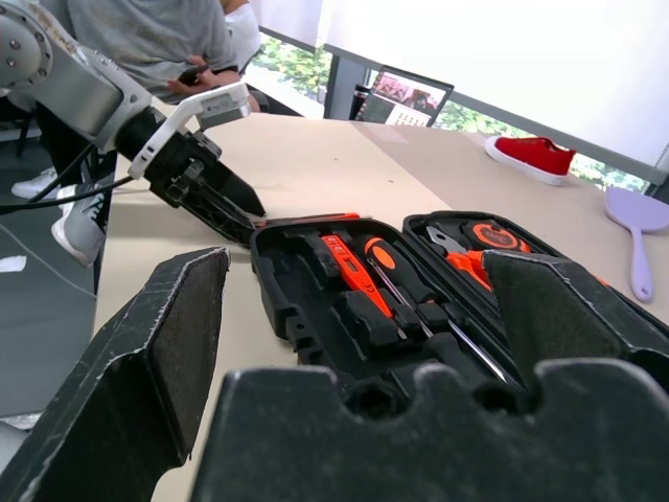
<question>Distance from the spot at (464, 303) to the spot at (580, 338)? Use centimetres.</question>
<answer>My estimate is 23.8 centimetres.</answer>
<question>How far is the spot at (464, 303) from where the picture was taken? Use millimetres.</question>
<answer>Depth: 297 millimetres.</answer>
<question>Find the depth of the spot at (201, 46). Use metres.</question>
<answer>I'd say 1.062 metres.</answer>
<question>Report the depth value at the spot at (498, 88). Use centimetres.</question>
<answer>About 96.9 centimetres from the camera.</answer>
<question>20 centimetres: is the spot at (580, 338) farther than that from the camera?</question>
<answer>no</answer>
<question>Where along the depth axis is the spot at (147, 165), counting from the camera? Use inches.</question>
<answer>Around 12.6 inches.</answer>
